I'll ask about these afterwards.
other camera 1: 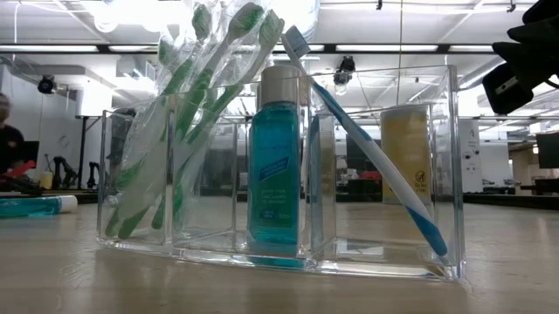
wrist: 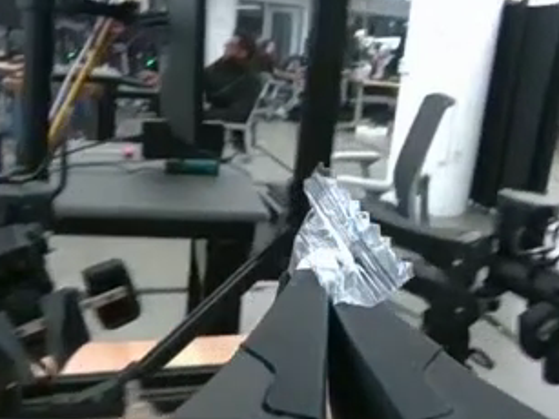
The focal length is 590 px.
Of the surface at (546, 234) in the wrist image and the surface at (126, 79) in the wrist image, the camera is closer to the surface at (546, 234) in the wrist image.
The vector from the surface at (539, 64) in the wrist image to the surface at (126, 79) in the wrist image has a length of 264.5 centimeters.
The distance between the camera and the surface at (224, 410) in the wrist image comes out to 6.1 centimeters.
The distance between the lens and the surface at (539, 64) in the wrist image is 385.8 centimeters.
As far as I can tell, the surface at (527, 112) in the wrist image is 393.3 centimeters from the camera.
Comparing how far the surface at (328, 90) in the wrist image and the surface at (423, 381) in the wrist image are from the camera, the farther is the surface at (328, 90) in the wrist image.
